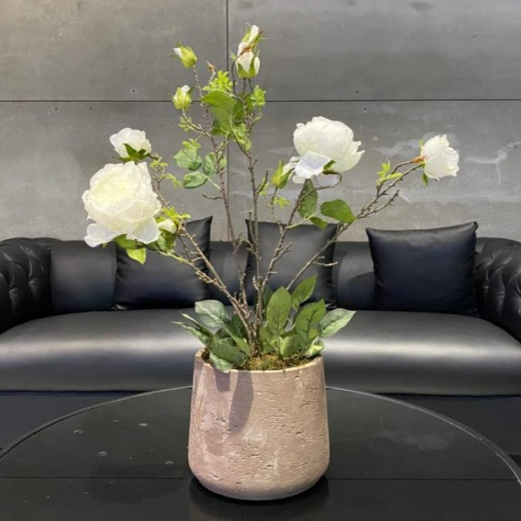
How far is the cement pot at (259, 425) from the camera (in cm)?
99.3
